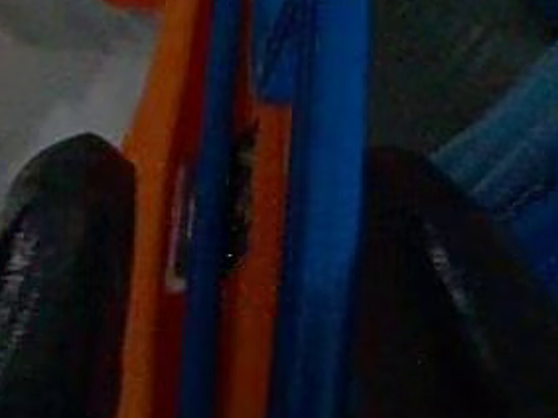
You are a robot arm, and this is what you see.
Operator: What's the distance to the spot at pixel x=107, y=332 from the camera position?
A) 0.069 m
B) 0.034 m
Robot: A) 0.069 m
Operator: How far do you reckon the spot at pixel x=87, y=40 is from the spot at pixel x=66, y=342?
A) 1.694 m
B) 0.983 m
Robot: B) 0.983 m
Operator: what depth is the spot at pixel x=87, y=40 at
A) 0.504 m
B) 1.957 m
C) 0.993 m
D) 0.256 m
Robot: C) 0.993 m
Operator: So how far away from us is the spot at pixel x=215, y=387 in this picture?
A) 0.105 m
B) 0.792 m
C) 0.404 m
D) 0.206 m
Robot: A) 0.105 m
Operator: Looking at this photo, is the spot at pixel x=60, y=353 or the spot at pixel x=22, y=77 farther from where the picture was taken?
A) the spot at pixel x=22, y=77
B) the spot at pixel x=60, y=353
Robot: A) the spot at pixel x=22, y=77
